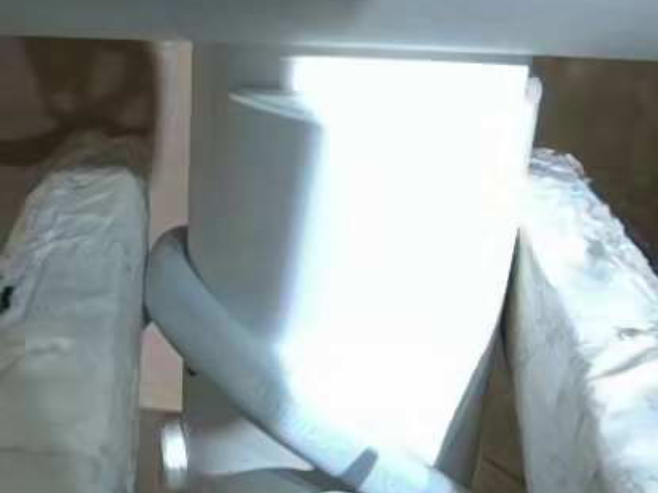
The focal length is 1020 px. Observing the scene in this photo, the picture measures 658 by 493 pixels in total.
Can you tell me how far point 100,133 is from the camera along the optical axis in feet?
1.647

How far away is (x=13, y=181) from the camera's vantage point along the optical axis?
485 millimetres

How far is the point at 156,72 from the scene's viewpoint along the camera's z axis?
0.503 m

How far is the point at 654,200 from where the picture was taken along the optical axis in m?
0.518
